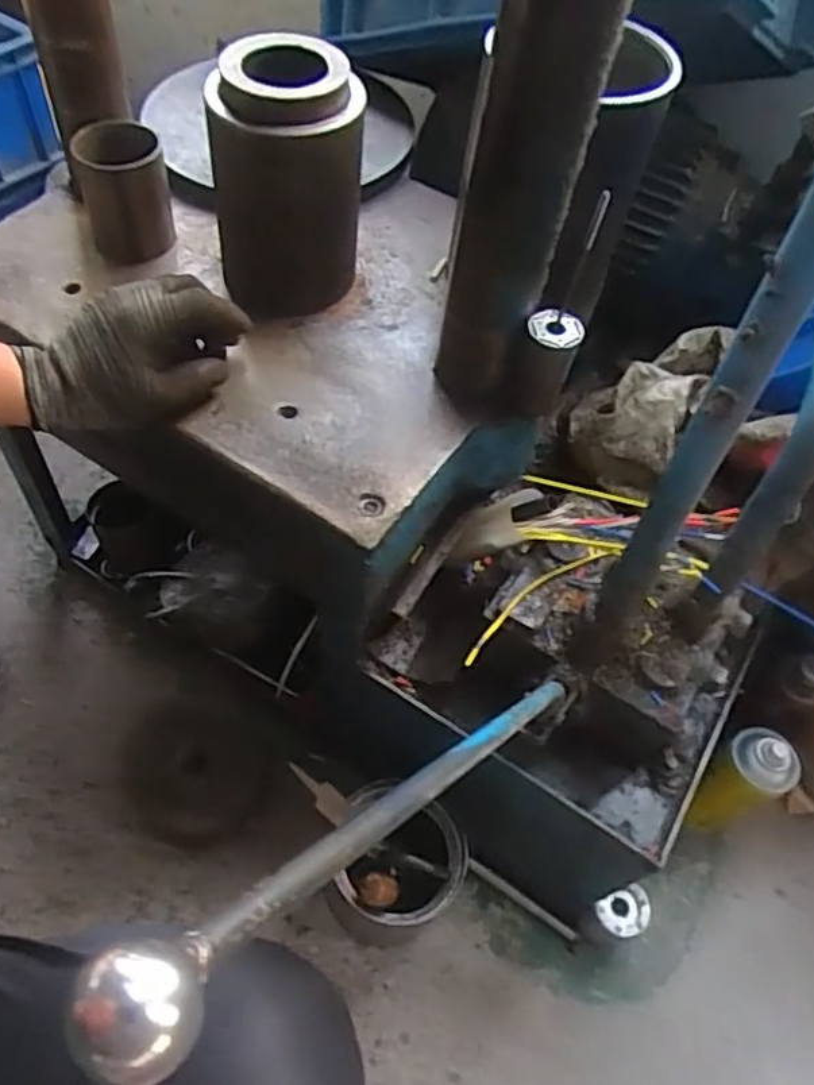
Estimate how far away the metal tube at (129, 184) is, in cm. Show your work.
Edges: (108, 120), (139, 264)
Physical size ≈ 12.6 cm
Apparent size = √((139 - 108)² + (264 - 120)²) = 147 px
Focal length ≈ 770 px
Distance from the camera = focal length × physical size / apparent size = 770 × 12.6 / 147 = 66.0 cm
